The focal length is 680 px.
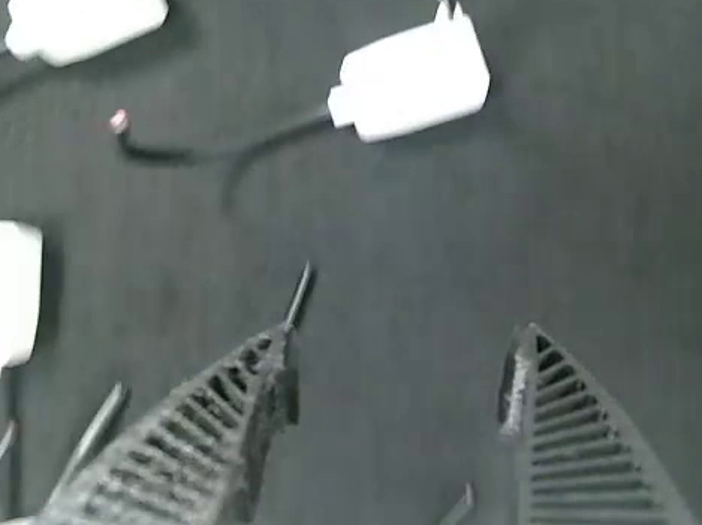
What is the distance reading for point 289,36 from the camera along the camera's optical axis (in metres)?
0.27

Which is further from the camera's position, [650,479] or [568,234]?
[568,234]

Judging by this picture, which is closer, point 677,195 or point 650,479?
point 650,479

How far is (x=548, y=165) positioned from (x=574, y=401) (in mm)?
166

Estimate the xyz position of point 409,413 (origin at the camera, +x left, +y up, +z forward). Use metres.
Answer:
(-0.021, -0.056, 0.250)

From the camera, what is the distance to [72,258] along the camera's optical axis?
0.869 feet

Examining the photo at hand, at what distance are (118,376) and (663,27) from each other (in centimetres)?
24.4

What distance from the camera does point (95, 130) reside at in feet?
0.88

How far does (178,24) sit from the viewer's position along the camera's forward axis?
10.61 inches

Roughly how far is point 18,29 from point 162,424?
213 millimetres

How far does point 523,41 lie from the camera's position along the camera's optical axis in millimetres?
258

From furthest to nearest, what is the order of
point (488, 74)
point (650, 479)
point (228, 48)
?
point (228, 48)
point (488, 74)
point (650, 479)

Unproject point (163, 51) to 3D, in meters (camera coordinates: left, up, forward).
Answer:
(0.074, 0.084, 0.269)

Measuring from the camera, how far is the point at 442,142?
0.845 feet

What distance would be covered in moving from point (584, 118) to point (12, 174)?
222 mm

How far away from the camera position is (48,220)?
0.27m

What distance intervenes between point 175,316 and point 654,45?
0.21m

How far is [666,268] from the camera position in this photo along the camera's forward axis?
0.25m

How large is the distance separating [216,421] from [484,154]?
18.0 centimetres

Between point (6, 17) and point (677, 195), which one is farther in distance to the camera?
point (6, 17)

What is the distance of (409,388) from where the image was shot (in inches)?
9.89

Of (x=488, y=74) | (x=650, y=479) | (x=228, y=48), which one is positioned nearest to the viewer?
(x=650, y=479)

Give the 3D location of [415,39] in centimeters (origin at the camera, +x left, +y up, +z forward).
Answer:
(-2.3, 7.9, 24.1)
